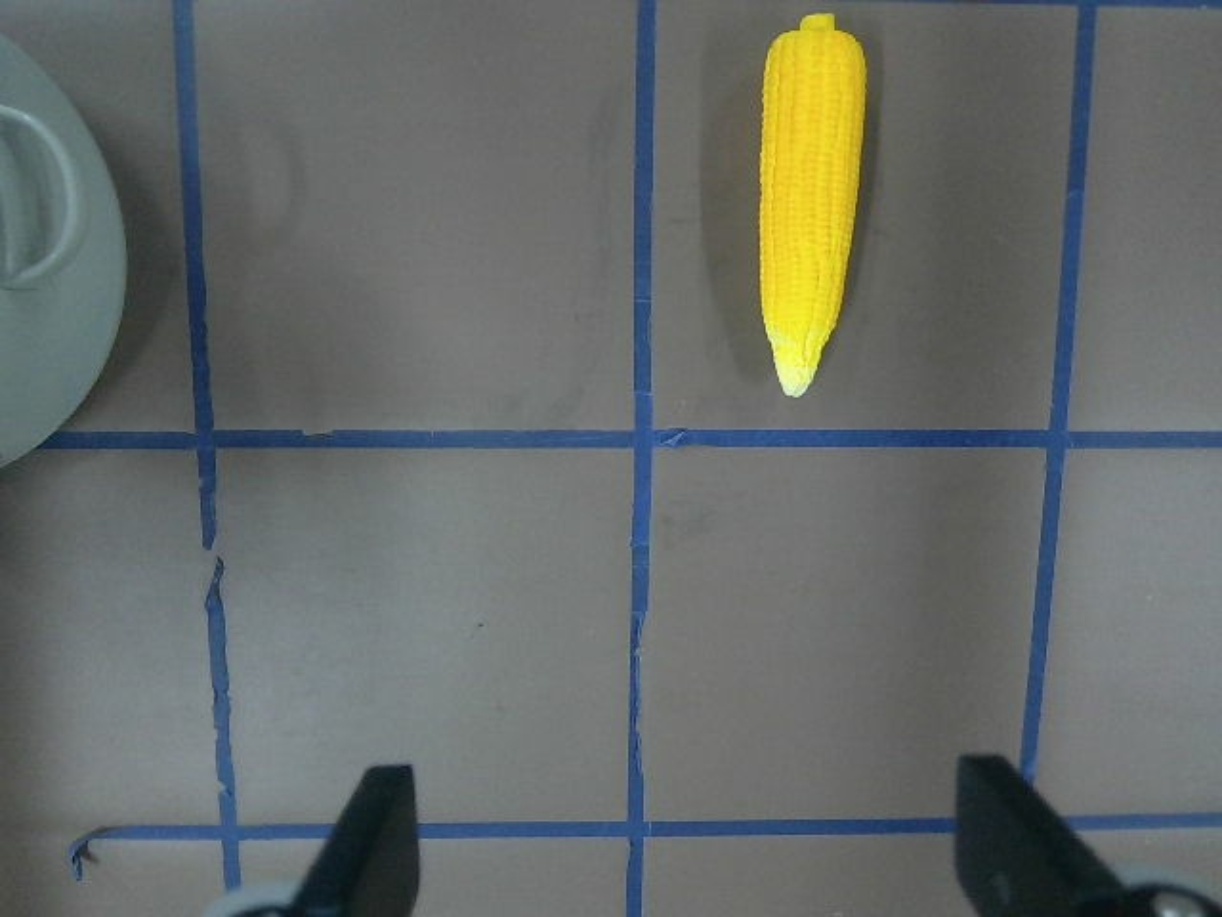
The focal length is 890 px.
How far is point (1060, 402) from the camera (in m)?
0.51
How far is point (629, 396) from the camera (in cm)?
50.0
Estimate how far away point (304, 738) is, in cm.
52.9
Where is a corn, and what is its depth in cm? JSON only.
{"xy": [814, 193], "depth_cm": 44.2}
